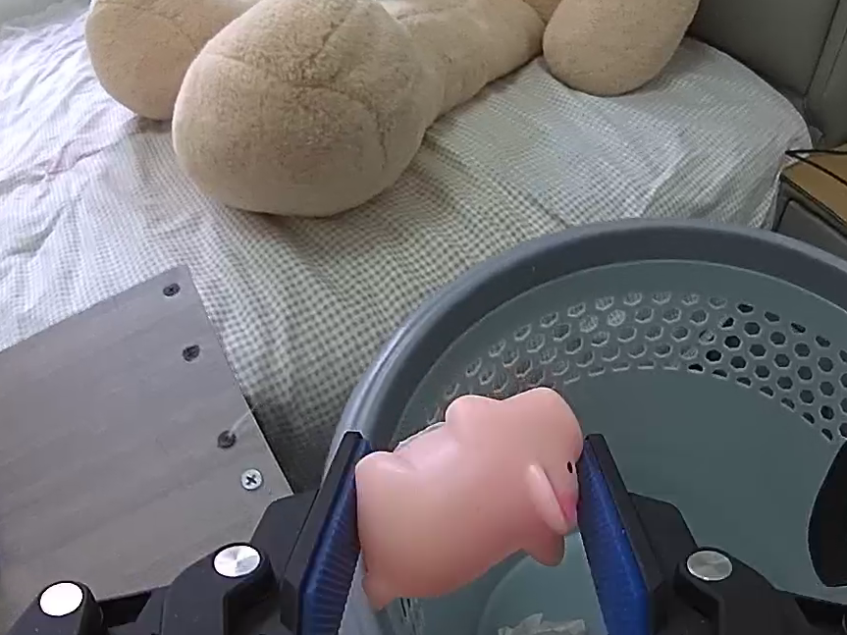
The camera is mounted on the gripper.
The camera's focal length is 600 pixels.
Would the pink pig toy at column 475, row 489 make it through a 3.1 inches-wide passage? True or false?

True

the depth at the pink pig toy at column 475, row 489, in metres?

0.094 metres

